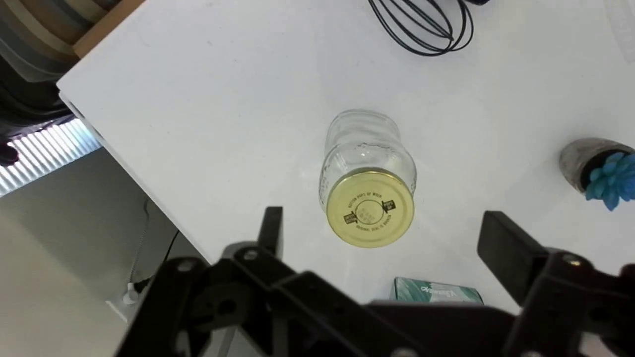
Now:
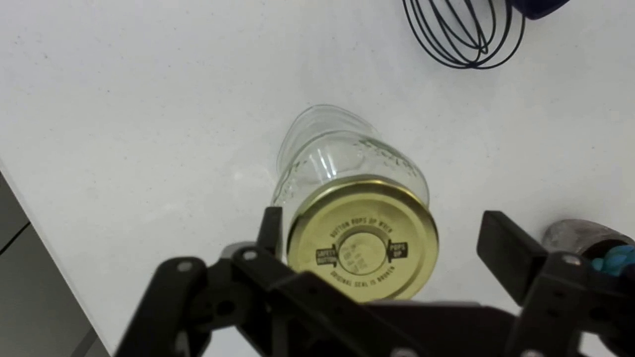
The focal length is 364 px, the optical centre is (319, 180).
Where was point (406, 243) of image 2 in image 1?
[392, 200]
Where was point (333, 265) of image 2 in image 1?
[355, 221]
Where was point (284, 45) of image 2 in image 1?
[308, 78]
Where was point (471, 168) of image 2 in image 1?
[477, 123]
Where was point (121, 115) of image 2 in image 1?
[219, 156]
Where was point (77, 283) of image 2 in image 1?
hidden
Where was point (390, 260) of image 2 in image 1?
[386, 211]
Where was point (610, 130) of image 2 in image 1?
[593, 58]
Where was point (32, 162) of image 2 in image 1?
[176, 200]
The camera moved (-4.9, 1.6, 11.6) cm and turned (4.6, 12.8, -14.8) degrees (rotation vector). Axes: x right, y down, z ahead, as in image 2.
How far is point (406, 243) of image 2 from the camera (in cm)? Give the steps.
In image 1: (392, 200)
Lens distortion: small
With the camera's turn undone = (392, 200) rotated by (-4.6, -12.8, 14.8) degrees = (300, 236)
Disparity in x = 300 - 406 = -106 px
Pixels from centre = 300 - 319 = -19 px
Depth = (focal length * move right - pixels from centre * move ahead) / disparity = (364 * (-4.9) - (-19) * 11.6) / (-106) = (-1783.6 - (-220.4)) / (-106) = -1563.2 / (-106) = 14.7 cm
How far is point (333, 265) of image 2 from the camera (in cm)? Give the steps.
In image 1: (355, 221)
Lens distortion: small
With the camera's turn undone = (355, 221) rotated by (-4.6, -12.8, 14.8) degrees = (258, 249)
Disparity in x = 258 - 333 = -75 px
Pixels from centre = 258 - 319 = -61 px
Depth = (focal length * move right - pixels from centre * move ahead) / disparity = (364 * (-4.9) - (-61) * 11.6) / (-75) = (-1783.6 - (-707.6)) / (-75) = -1076 / (-75) = 14.3 cm
